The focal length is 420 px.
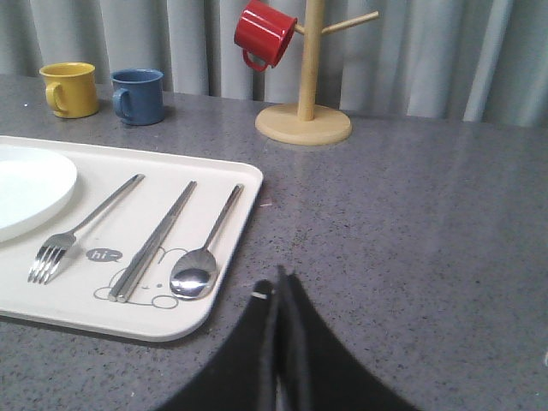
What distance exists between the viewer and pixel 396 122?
0.69m

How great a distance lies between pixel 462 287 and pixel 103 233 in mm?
326

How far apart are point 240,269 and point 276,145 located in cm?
26.8

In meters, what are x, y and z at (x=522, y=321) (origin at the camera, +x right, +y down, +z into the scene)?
(0.194, 0.097, 0.328)

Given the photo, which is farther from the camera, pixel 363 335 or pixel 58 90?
pixel 58 90

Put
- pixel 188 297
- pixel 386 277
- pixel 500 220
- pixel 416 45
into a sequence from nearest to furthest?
pixel 188 297, pixel 386 277, pixel 500 220, pixel 416 45

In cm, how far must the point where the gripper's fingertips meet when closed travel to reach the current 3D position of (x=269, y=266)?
25.7

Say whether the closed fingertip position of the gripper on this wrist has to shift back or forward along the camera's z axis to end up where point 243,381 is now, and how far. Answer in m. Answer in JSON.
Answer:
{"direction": "back", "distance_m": 0.048}

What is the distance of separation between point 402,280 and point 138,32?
643 mm

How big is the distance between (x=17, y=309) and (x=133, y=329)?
3.55 inches

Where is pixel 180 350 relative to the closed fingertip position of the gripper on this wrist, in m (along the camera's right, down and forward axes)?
(-0.066, 0.075, 0.177)

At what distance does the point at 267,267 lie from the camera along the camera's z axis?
37.1cm

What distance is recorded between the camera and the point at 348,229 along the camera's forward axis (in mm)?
423

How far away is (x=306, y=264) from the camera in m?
0.38

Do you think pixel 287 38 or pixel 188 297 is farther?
pixel 287 38

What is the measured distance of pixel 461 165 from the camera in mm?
559

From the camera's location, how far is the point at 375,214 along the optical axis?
0.45 meters

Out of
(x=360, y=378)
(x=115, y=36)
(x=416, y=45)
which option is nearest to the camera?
(x=360, y=378)

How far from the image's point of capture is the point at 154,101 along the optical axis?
2.079 ft

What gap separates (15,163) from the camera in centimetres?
49.4

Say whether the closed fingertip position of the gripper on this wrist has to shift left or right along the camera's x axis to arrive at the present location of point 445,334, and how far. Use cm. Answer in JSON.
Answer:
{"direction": "right", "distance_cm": 12.6}

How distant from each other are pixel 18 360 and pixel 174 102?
52.8 centimetres

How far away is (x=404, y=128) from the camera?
663mm

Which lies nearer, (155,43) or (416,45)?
(416,45)

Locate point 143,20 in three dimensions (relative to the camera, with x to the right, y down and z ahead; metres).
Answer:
(-0.225, -0.308, 0.749)

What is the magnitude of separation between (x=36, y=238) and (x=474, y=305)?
384mm

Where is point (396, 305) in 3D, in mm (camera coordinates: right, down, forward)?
(100, 87, 337)
